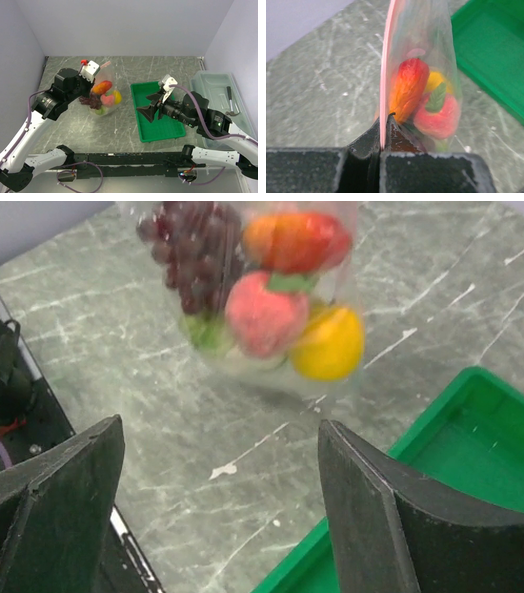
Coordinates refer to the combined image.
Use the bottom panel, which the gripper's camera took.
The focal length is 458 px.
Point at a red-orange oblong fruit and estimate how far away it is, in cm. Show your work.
Location: (297, 239)
Edge pixels: (297, 212), (297, 273)
Size in the image = 273 − 212 = 61 px
Real size ≈ 4.9 cm
Distance = focal length × real size / size in the image = 458 × 4.9 / 61 = 36.8 cm
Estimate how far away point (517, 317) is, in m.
0.589
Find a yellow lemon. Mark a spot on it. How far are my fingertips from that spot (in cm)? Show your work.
Where the fingertips would meet: at (220, 428), depth ≈ 14.9 cm
Yellow lemon: at (328, 344), depth ≈ 40.8 cm
Ahead = object depth − fingertip depth = 40.8 − 14.9 = 25.9 cm
Right of the fingertips ≈ 8.6 cm
Down from the fingertips ≈ -4.3 cm
Distance = √(ahead² + right² + down²) = √(25.9² + 8.6² + (-4.3)²) = 27.6 cm
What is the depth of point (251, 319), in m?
0.400
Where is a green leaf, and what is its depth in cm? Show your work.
Location: (293, 283)
Edge pixels: (267, 283), (316, 284)
Size in the image = √((316 − 267)² + (284 − 283)²) = 49 px
Real size ≈ 4.1 cm
Distance = focal length × real size / size in the image = 458 × 4.1 / 49 = 38.3 cm
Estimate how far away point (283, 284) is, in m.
0.390
